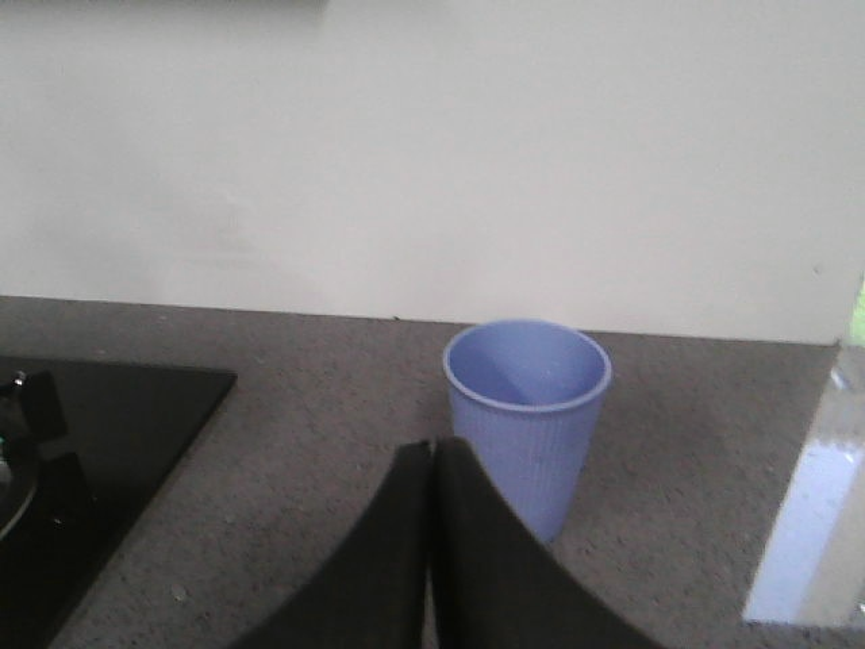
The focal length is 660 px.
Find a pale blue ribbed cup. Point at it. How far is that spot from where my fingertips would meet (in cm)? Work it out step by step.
Where the fingertips would meet: pixel (441, 490), depth ≈ 11.7 cm
Pale blue ribbed cup: pixel (530, 379), depth ≈ 37.0 cm
Forward = object depth - fingertip depth = 37.0 - 11.7 = 25.3 cm
Right of the fingertips ≈ 5.1 cm
Down from the fingertips ≈ 0.7 cm
Total distance = sqrt(forward^2 + right^2 + down^2) = sqrt(25.3^2 + 5.1^2 + 0.7^2) = 25.8 cm
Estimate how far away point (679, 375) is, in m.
0.496
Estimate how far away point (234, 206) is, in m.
0.552
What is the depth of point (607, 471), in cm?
41.0
